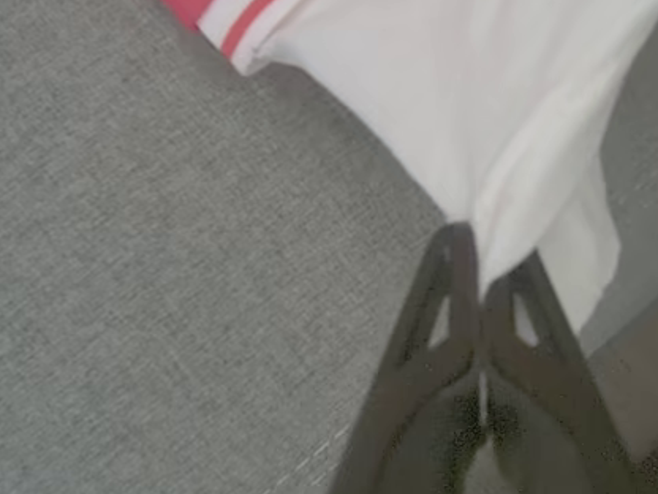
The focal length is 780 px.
Who's closer to the camera, the point at column 215, row 181 or the point at column 332, row 45?
=> point at column 332, row 45
How far into the scene is the point at column 81, row 306, counting from the camera in metres? Just the number.
=> 0.21
What's the range from the camera to the point at column 143, row 219 in metres? Just the number.
=> 0.21
how far apart the point at column 332, row 45 and the point at column 143, row 219
(in metres) Just the number.
=> 0.08
Is the point at column 147, row 114 or the point at column 389, row 29 the nearer one?
=> point at column 389, row 29
Between the point at column 108, row 21 and the point at column 147, row 114, what's the distance in metres? Just the number.
=> 0.03
